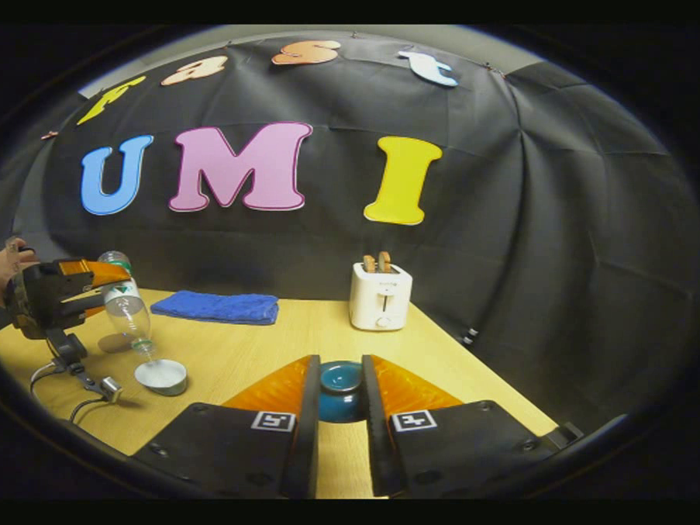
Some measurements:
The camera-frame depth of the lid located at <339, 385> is 11.1 cm.
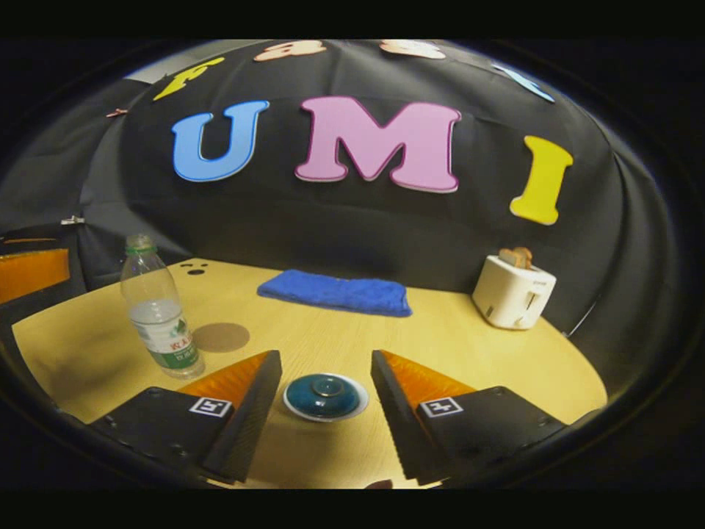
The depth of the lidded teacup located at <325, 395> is 17.3 cm.
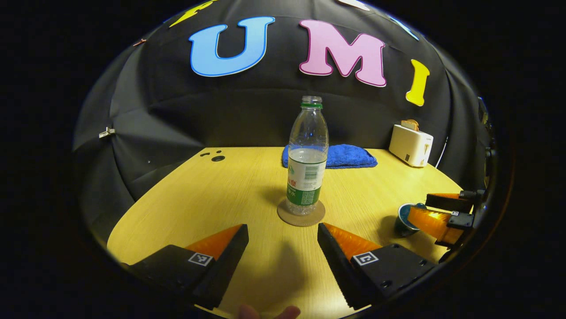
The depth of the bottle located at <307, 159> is 19.6 cm.
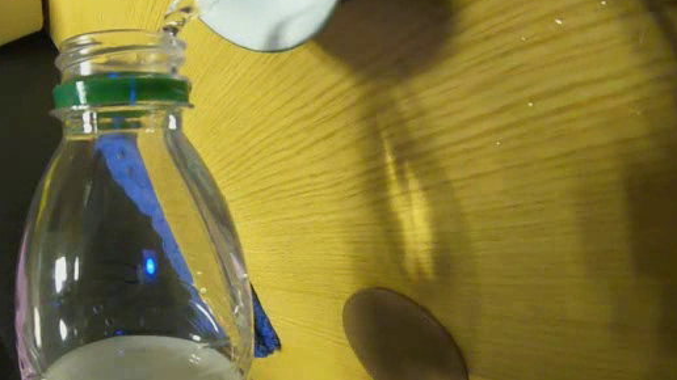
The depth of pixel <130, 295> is 7.1 cm.
